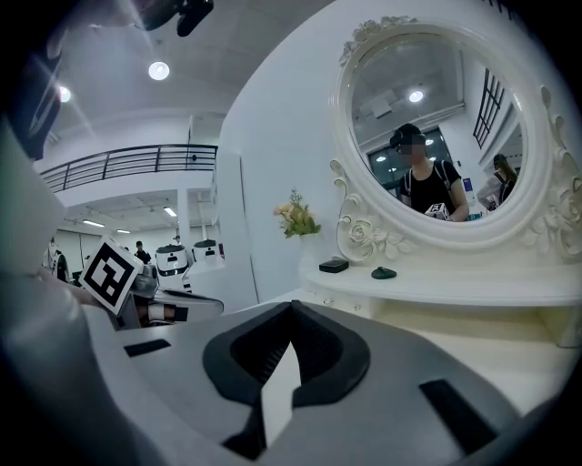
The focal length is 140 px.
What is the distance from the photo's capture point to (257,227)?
106.3 centimetres

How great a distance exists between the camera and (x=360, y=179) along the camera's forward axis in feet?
1.041

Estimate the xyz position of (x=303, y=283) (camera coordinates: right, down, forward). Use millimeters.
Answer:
(40, 179, 477)

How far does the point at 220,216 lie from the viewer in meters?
1.176

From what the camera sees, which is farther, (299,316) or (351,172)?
(351,172)

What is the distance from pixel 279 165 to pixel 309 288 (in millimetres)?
625

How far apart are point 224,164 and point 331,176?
1.218 m

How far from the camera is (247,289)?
4.173ft

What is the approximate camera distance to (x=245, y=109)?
113.3 centimetres

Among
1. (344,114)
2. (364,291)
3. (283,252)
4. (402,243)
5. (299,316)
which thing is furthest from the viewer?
(283,252)

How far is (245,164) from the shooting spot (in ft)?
3.912

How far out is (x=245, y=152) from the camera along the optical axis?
3.846 ft

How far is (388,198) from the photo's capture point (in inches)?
10.60

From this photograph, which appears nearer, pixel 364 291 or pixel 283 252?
pixel 364 291

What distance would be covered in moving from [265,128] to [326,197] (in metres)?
0.729

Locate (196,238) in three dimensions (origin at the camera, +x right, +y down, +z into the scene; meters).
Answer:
(-2.692, 0.145, 3.441)

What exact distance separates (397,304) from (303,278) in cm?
30.1

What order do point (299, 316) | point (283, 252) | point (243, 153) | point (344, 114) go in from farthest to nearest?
point (243, 153) > point (283, 252) > point (344, 114) > point (299, 316)

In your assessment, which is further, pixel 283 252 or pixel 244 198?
pixel 244 198

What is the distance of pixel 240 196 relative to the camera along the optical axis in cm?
128.5

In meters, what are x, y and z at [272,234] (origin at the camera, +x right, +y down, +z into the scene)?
(-0.127, 0.004, 0.875)

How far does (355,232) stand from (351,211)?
63mm

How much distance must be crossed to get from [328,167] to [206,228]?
4077 mm
